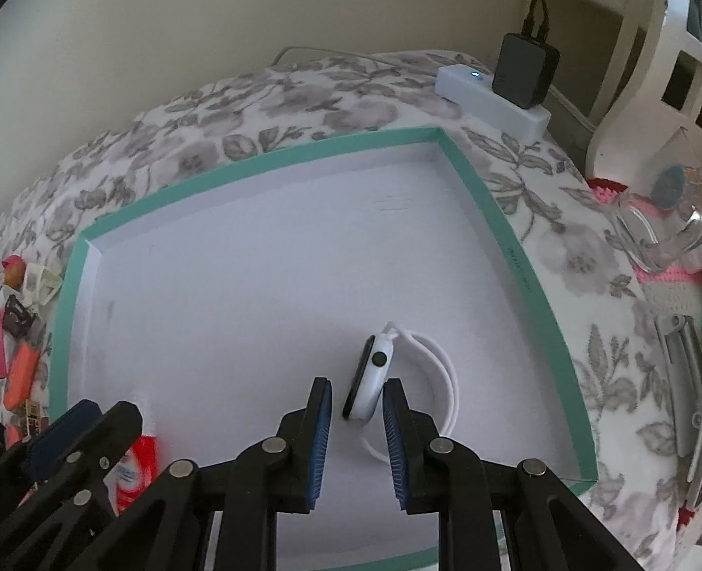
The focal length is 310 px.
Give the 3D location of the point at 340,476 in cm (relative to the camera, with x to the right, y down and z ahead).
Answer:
(-0.5, 8.7, 12.3)

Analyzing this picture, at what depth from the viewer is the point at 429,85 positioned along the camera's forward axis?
27.7 centimetres

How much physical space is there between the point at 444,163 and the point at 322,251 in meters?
0.107

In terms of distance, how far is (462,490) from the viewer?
0.058 metres

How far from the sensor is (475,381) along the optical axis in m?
0.139

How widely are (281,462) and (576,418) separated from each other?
0.130 metres

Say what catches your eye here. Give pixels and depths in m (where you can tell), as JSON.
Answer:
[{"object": "white power strip", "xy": [490, 96], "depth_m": 0.223}, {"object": "white smartwatch", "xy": [373, 379], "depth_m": 0.109}, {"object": "glass cup", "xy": [673, 226]}]

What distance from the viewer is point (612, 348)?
13.9 centimetres

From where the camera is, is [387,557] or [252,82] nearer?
[387,557]

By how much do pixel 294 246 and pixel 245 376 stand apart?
0.262 ft

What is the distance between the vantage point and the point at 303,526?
111mm

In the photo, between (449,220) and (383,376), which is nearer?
(383,376)

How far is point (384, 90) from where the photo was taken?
272 mm

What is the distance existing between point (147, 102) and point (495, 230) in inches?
19.97

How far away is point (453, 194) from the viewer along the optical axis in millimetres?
194

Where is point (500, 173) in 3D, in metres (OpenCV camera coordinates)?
(0.115, -0.088, 0.208)

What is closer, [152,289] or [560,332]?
[560,332]

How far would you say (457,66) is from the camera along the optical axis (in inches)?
9.86
